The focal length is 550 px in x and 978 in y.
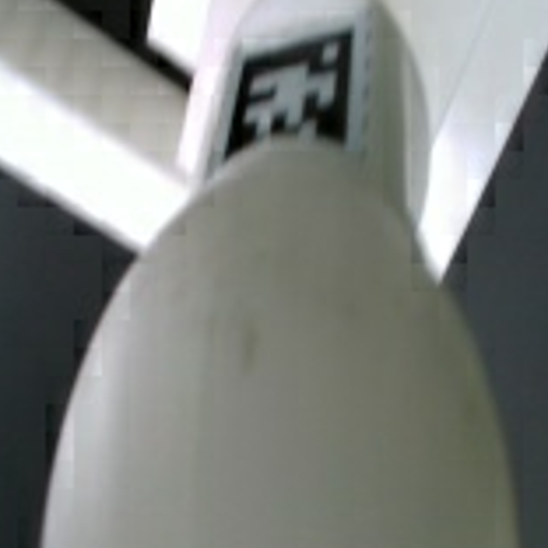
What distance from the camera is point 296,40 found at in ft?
0.35

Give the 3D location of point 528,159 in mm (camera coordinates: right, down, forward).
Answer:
(95, -24, 207)

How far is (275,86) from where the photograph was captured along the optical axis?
0.10 meters

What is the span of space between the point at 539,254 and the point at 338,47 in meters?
0.15

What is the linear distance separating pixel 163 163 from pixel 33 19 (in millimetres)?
50

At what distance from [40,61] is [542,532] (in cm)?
25.9

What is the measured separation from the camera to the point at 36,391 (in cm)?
25.7

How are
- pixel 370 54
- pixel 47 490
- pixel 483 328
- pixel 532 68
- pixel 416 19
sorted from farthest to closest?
pixel 47 490
pixel 483 328
pixel 532 68
pixel 416 19
pixel 370 54

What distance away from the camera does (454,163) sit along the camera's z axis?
0.17 meters

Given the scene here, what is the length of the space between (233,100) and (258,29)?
0.01 m

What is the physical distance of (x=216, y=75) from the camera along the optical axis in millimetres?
130

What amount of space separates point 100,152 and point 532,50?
12.9 centimetres

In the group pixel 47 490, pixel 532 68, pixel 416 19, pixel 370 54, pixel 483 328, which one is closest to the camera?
pixel 370 54

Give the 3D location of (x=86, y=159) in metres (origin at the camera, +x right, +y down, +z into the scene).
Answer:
(-0.059, -0.020, 0.176)

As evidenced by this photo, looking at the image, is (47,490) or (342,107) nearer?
(342,107)

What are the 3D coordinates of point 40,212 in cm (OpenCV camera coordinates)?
(-9.3, -1.4, 22.3)

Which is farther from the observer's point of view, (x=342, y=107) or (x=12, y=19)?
(x=12, y=19)

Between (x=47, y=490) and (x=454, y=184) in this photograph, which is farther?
(x=47, y=490)

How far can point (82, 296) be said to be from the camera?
0.24 meters

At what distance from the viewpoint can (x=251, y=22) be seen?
116 mm

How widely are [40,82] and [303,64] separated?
103mm

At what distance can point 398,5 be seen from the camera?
12.4 cm

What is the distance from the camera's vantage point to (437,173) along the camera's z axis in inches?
6.92
